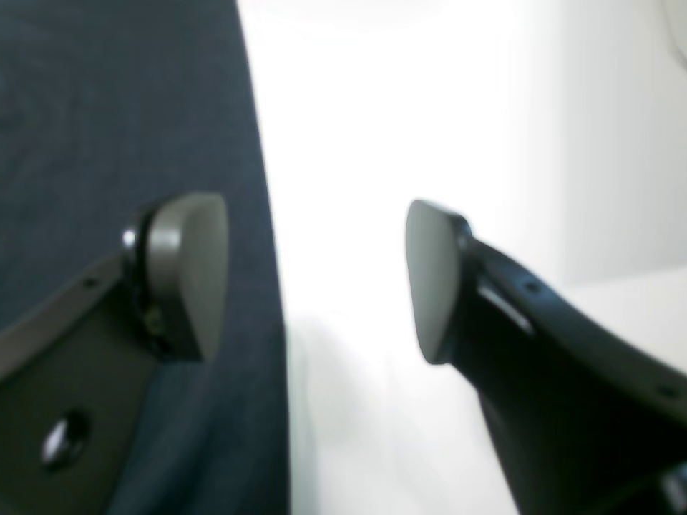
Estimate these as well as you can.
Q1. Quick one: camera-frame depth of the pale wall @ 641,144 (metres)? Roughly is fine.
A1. The camera is 0.24 m from the pale wall @ 641,144.

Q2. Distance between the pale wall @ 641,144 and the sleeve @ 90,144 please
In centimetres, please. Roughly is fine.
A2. ~30 cm

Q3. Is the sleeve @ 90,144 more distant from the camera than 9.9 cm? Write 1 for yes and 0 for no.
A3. 1

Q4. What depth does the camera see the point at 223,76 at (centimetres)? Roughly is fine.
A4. Around 19 cm.

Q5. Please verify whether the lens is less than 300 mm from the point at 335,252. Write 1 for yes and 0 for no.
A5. 1

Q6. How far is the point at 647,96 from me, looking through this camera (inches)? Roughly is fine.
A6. The depth is 10 in.

